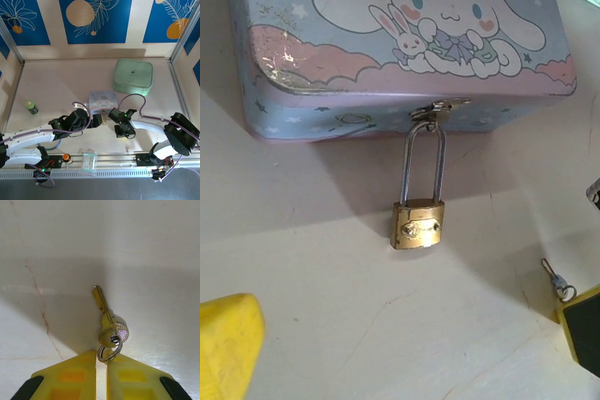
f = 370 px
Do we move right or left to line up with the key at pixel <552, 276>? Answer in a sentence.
Compared with the jaws, the key at pixel <552, 276> is off to the right.
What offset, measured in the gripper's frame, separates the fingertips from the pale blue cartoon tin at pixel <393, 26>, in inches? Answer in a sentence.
Reaching the pale blue cartoon tin at pixel <393, 26> means the fingers travel 1 inch left, 2 inches up and 4 inches forward.
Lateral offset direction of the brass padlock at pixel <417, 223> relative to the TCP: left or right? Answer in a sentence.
For alignment with the brass padlock at pixel <417, 223>, the direction of travel is left.
